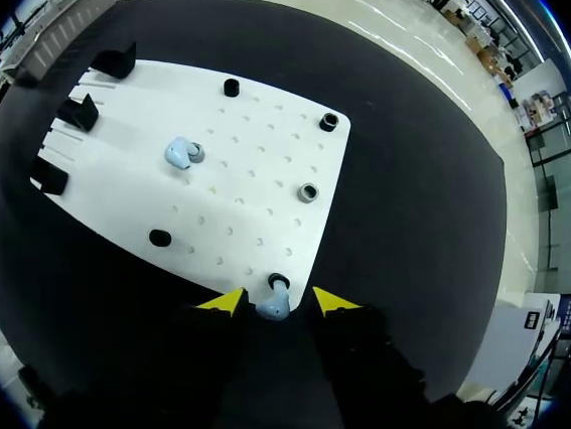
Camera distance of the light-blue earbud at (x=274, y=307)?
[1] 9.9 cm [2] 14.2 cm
1
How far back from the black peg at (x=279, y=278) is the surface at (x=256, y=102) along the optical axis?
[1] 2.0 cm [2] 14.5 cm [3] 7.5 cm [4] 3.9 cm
1
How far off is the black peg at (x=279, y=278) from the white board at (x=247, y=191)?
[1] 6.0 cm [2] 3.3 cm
1
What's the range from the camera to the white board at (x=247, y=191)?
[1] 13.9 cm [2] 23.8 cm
1
